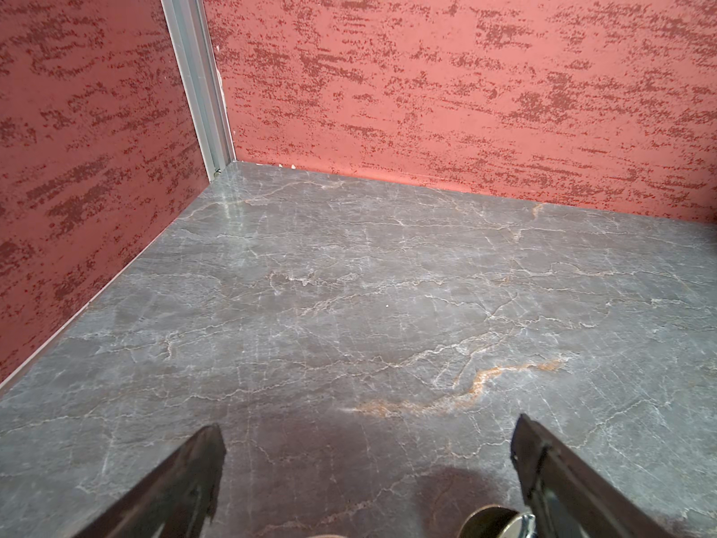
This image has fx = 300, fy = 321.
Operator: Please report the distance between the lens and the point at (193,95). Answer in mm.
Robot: 395 millimetres
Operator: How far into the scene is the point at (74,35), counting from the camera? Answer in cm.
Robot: 25.9 centimetres
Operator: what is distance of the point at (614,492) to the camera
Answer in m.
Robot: 0.064 metres
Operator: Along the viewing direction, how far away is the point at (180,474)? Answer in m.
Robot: 0.077 metres
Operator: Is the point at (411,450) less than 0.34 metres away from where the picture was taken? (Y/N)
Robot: Y
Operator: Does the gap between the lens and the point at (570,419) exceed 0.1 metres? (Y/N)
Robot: Y
